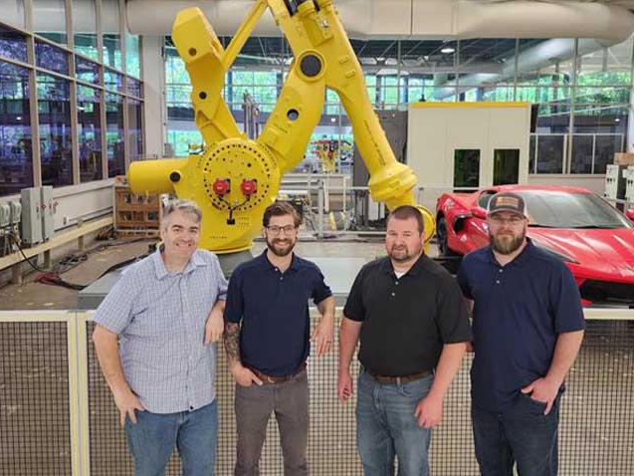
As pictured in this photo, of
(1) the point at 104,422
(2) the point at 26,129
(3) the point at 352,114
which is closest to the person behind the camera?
(1) the point at 104,422

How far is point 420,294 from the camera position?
100 inches

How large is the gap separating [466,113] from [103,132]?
27.2ft

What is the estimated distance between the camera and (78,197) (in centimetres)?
1233

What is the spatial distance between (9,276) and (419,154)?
26.4 feet

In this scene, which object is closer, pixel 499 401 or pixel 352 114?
pixel 499 401

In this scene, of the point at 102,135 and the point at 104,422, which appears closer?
the point at 104,422

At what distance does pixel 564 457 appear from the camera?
142 inches

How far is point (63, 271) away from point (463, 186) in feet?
26.6

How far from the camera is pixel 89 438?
3099 mm

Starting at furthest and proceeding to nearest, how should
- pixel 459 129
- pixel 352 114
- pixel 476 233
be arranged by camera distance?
pixel 459 129 > pixel 476 233 > pixel 352 114

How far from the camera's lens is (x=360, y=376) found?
2789 millimetres

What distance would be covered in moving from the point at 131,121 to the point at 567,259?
45.8 feet

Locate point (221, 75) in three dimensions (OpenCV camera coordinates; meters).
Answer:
(-1.03, -1.76, 6.52)

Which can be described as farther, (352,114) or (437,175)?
(437,175)

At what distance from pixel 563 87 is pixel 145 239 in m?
14.6

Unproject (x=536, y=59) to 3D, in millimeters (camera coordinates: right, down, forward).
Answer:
(7198, -5851, 19971)

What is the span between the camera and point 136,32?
15.9 meters

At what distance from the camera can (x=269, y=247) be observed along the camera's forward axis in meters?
2.72

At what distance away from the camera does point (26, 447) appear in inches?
148

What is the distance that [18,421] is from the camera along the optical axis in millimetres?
3822

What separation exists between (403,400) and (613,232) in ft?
16.8

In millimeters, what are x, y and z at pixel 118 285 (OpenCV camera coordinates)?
(-831, 198, 2526)
